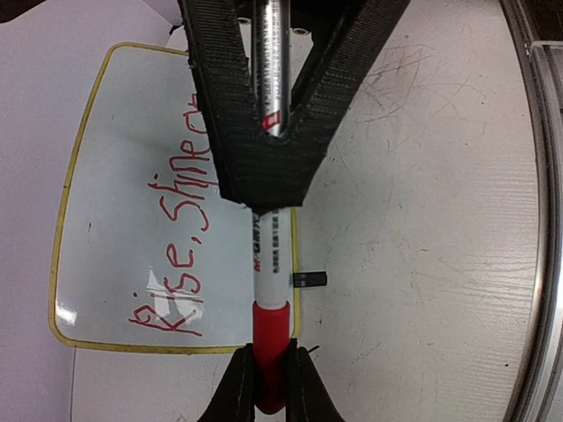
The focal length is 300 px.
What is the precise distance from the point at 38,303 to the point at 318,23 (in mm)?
711

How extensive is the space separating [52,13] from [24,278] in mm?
560

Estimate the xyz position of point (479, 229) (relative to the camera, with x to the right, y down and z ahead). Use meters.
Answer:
(0.176, 0.020, 0.214)

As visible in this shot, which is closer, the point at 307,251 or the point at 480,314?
the point at 480,314

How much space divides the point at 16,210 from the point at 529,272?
76.6 cm

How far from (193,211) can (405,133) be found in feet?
0.704

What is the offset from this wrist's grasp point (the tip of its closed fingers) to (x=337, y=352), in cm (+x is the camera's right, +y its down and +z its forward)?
(5.8, 8.4, 15.5)

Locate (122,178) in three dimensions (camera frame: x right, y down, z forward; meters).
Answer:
(-0.128, -0.023, 0.232)

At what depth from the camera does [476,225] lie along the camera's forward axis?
0.709ft

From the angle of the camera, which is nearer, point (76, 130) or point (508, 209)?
point (508, 209)

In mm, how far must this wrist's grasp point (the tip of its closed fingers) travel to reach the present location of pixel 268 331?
21

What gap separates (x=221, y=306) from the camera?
0.233 metres

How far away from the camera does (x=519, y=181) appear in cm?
20.2

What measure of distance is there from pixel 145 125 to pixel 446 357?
0.334 metres

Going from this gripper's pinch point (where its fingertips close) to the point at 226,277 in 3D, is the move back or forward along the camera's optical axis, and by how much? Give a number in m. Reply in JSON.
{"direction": "forward", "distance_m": 0.148}

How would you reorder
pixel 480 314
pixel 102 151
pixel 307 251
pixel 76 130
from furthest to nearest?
1. pixel 76 130
2. pixel 307 251
3. pixel 102 151
4. pixel 480 314

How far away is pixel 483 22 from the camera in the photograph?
248mm

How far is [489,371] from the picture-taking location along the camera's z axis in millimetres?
174

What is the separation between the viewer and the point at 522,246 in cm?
18.8

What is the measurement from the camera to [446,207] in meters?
0.235

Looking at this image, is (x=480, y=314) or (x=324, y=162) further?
(x=324, y=162)

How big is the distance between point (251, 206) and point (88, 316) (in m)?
0.199

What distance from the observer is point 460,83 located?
0.252 meters

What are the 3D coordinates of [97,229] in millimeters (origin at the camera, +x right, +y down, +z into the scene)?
(-141, 19, 211)

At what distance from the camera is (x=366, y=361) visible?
0.765ft

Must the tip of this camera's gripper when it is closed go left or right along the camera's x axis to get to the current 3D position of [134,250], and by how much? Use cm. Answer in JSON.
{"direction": "left", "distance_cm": 11.1}

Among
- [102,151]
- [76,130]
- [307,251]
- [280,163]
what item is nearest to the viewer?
[280,163]
